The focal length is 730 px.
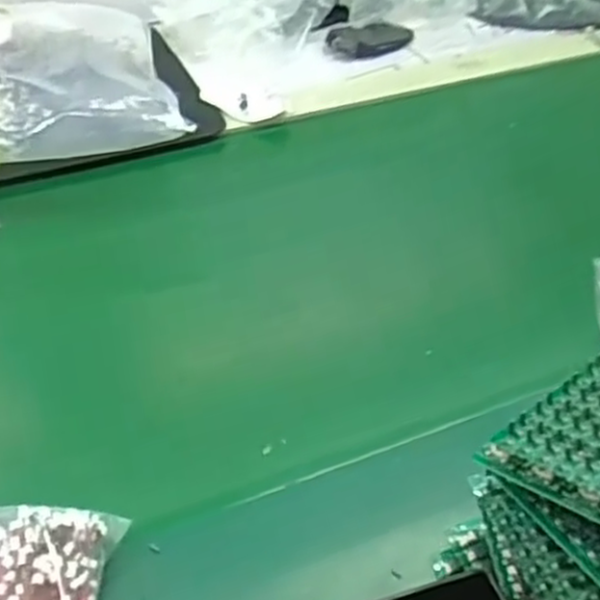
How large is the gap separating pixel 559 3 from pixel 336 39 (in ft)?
1.005

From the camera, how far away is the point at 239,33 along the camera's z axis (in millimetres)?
836

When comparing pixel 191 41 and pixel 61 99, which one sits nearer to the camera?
pixel 61 99

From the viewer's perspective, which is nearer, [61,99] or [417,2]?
[61,99]

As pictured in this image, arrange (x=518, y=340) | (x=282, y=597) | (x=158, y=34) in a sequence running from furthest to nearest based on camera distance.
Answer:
(x=158, y=34) > (x=518, y=340) > (x=282, y=597)

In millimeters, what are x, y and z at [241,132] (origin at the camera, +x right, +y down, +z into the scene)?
(-59, -169, 739)

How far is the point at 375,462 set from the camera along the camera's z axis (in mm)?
440

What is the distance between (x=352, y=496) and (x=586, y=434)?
0.207m

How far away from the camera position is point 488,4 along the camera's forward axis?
0.951m

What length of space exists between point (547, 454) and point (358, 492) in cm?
20.3

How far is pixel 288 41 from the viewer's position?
851 millimetres

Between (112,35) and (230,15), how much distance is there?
0.453ft

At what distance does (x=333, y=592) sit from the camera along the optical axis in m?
0.394

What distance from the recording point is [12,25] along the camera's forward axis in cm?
70.5

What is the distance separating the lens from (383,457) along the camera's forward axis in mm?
438

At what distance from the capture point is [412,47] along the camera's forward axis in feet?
2.925

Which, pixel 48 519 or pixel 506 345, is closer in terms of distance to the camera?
pixel 48 519

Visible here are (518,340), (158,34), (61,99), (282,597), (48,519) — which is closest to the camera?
(48,519)

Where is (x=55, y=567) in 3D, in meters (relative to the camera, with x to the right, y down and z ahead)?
(-0.117, 0.128, 0.345)

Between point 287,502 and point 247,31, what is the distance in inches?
22.76

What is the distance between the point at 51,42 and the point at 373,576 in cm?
58.7

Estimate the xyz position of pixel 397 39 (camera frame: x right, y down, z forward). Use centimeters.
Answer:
(11.8, -31.5, 89.1)

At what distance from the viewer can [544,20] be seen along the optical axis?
0.901 metres
